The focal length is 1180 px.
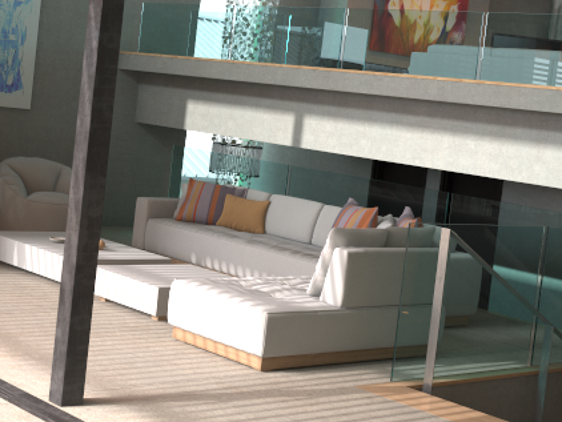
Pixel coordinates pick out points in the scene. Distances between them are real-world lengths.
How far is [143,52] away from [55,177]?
2127mm

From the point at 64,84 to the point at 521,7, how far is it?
25.4 ft

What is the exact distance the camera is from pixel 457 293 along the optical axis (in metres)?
7.45

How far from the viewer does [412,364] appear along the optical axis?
727cm

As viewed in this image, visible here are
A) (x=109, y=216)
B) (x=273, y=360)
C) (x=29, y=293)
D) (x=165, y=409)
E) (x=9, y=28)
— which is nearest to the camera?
(x=165, y=409)

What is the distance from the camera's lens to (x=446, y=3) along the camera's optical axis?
1570cm

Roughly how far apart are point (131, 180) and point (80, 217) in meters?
7.79

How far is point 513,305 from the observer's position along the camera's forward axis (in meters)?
7.84

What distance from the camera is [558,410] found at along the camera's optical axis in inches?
321

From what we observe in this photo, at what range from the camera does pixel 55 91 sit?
42.2 feet

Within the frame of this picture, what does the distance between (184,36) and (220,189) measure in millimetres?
2299

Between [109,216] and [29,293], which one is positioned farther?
[109,216]

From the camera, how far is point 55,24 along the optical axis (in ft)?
41.8

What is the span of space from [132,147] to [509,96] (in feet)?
18.8

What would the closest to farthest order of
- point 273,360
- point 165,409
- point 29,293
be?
1. point 165,409
2. point 273,360
3. point 29,293

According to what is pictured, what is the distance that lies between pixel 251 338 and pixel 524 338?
2034 millimetres

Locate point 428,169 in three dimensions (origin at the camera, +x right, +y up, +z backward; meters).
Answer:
(1.55, 0.43, -12.29)

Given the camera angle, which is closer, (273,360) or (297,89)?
(273,360)

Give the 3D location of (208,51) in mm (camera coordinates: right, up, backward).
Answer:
(-748, 1667, -12358)

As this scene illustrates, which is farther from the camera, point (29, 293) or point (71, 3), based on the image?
point (71, 3)

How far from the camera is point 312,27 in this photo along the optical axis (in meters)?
11.1

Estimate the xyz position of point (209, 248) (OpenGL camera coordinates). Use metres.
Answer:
(-0.61, -0.32, -10.35)

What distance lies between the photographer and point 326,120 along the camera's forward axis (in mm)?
11045
